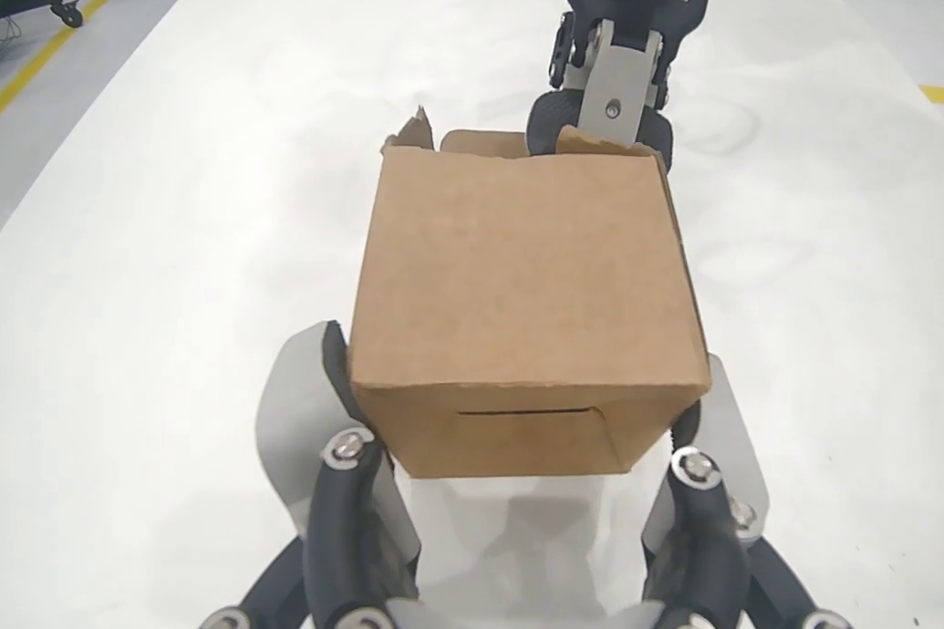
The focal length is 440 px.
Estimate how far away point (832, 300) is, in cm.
21.0
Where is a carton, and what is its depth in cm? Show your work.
Position in the image: (527, 286)
Edges: (354, 313), (698, 313)
Size in pixels = 698 - 354 = 344 px
Actual size ≈ 7.6 cm
Distance from the camera = focal length · actual size / size in pixels = 440 · 7.6 / 344 = 9.7 cm
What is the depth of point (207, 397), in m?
0.170
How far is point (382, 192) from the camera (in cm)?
11.5
